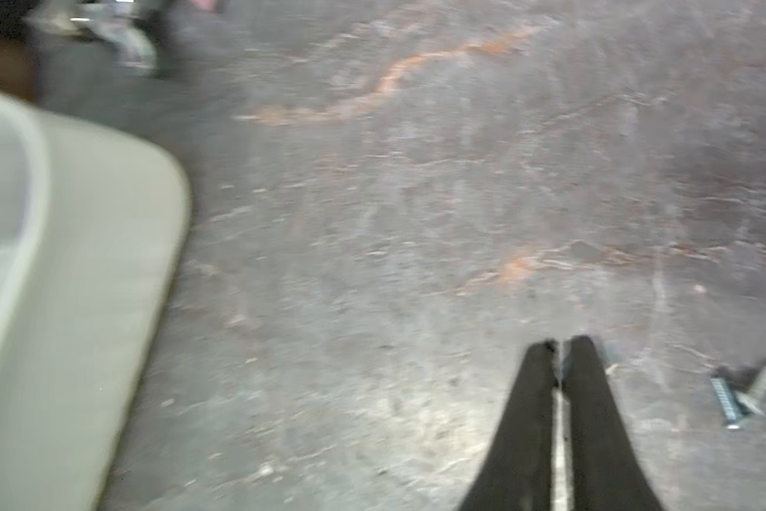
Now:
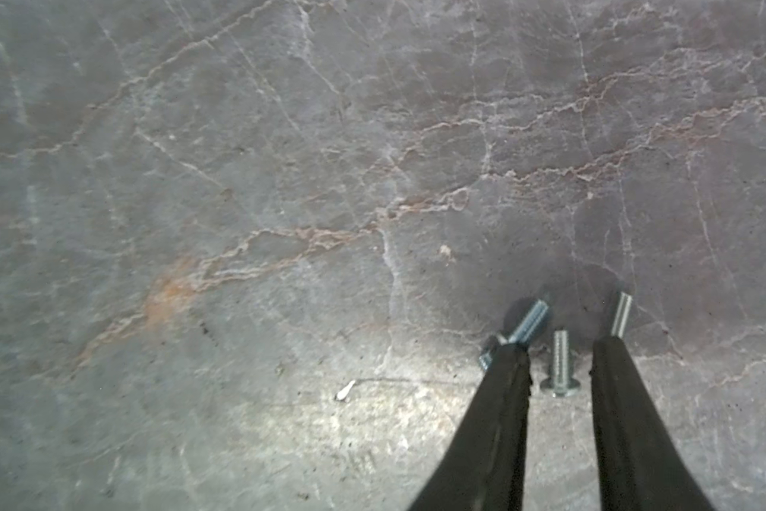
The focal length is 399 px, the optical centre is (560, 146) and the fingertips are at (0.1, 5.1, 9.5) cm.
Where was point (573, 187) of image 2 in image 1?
out of view
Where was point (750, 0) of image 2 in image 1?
out of view
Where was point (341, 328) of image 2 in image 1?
[616, 322]
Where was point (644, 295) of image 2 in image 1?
out of view
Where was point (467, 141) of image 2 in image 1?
[730, 214]
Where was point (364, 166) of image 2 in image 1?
[653, 214]
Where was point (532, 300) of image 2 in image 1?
[763, 349]
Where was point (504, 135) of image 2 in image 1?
[759, 215]
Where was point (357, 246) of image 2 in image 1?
[638, 268]
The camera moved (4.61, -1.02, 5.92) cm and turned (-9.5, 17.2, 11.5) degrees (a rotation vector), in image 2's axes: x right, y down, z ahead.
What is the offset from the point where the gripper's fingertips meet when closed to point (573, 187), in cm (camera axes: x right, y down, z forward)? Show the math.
In image 1: out of view, so can't triangulate
Estimated depth ≈ 11.9 cm
Right of the camera = (x − centre x) × depth ÷ focal length = (573 − 560) × 11.9 ÷ 399 = 0.4 cm
Down from the camera = (y − centre y) × depth ÷ focal length = (187 − 146) × 11.9 ÷ 399 = 1.2 cm
Offset = (right, down, depth) − fingertips = (0.4, 1.2, 11.9) − (0.1, 5.1, 9.5) = (0.3, -3.9, 2.4) cm
Would closing now pinch that exact spot? no
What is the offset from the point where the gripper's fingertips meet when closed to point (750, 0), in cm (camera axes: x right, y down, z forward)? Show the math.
In image 1: out of view, so can't triangulate
Estimated depth ≈ 12.2 cm
Right of the camera ≈ 5.8 cm
Down from the camera ≈ -4.1 cm
Offset = (right, down, depth) − fingertips = (5.8, -4.1, 12.2) − (0.1, 5.1, 9.5) = (5.7, -9.2, 2.7) cm
Would closing now pinch that exact spot? no
